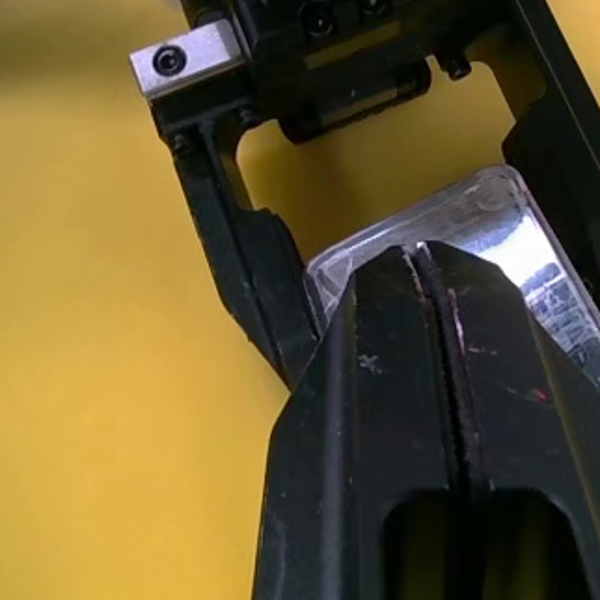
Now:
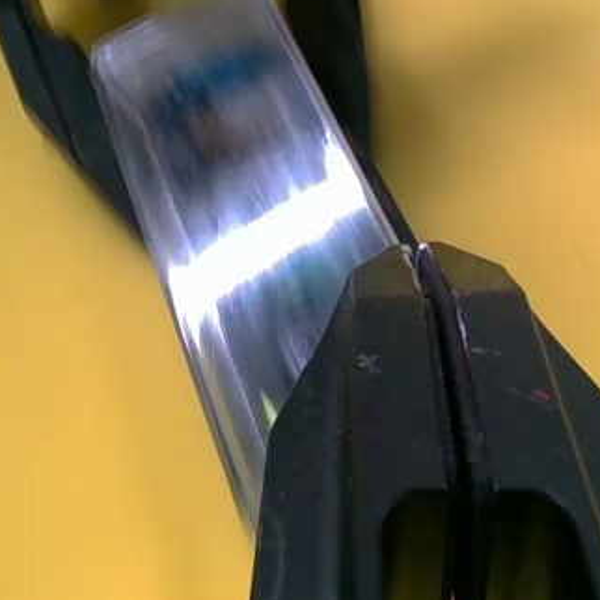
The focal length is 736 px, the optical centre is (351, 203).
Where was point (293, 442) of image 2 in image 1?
on the gripper
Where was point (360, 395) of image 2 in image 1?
on the gripper
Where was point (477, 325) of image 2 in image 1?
on the gripper
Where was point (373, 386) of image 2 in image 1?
on the gripper
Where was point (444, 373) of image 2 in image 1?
on the gripper
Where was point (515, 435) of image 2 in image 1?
on the gripper
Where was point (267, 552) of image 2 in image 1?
on the gripper
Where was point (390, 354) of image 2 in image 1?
on the gripper
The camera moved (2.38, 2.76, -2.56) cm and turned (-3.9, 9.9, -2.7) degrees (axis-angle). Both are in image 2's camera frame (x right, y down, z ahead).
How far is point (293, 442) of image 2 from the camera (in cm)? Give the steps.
Match in image 1: it moves with the camera, so can't triangulate
Estimated depth ≈ 6.4 cm
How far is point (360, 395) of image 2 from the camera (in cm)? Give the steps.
Match in image 1: it moves with the camera, so can't triangulate
Estimated depth ≈ 6.4 cm
